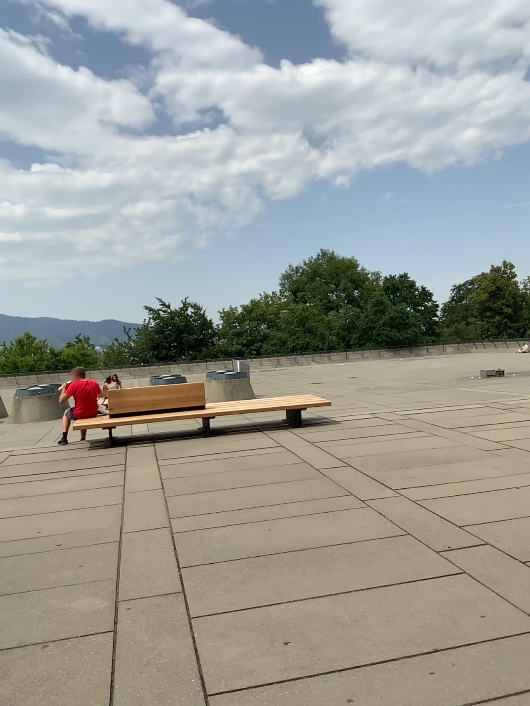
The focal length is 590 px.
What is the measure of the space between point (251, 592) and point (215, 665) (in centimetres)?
72

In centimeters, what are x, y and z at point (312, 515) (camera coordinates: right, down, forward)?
(37, 135, 480)

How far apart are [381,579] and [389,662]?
2.87ft

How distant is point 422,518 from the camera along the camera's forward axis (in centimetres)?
455

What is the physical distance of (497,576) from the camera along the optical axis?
3.46 m

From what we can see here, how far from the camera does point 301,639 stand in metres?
2.90

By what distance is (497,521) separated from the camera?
14.3ft

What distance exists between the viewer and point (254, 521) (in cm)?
475

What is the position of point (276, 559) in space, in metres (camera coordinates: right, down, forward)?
(0.07, 1.40, 3.93)

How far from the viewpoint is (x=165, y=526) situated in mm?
4773

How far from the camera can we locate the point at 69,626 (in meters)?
3.19

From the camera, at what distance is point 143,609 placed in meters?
3.34

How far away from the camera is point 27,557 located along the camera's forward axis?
4219 mm

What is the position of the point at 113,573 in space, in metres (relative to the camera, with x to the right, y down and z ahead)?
(-1.00, 1.46, 3.87)
